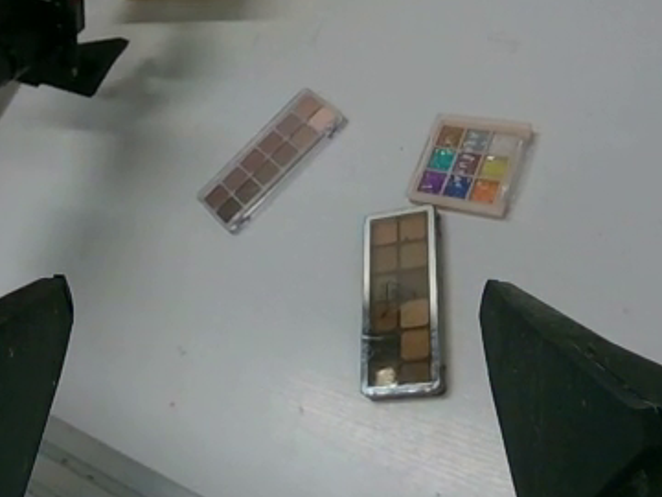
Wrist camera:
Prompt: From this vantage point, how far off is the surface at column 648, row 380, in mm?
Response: About 95 mm.

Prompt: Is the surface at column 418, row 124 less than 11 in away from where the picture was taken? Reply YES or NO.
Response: NO.

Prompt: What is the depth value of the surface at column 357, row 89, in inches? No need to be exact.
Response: About 23 in.

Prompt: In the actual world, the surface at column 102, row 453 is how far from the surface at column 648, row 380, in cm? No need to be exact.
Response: About 50 cm.

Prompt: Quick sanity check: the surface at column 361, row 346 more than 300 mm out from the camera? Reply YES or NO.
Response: YES.

